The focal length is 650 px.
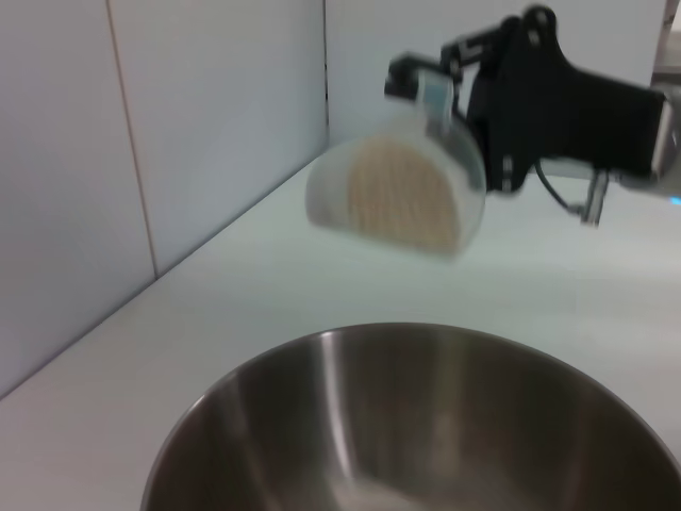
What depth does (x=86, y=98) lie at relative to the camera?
1.611ft

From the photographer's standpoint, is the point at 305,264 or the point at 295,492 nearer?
the point at 295,492

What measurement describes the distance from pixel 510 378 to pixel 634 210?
430 millimetres

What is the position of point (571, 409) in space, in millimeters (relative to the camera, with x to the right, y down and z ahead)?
(117, 74, 320)

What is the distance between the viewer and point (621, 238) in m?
0.636

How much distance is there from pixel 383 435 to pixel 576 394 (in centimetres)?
10.8

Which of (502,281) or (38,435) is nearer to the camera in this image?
(38,435)

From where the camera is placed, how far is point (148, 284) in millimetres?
598

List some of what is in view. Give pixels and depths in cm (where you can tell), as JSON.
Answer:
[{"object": "rice", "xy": [404, 191]}, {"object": "bowl", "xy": [426, 426], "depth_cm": 36.6}]

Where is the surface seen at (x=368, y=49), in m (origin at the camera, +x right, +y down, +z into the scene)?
(0.046, -0.270, 0.841)

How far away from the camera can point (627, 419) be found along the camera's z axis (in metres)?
0.293

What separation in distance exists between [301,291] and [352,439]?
224 millimetres

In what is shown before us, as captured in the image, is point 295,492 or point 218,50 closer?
point 295,492

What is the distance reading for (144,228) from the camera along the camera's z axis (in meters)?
0.580

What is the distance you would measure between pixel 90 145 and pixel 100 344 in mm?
155

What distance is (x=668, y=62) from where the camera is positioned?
144.4cm

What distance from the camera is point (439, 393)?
0.362 m

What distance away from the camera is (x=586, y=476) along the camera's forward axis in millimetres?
312
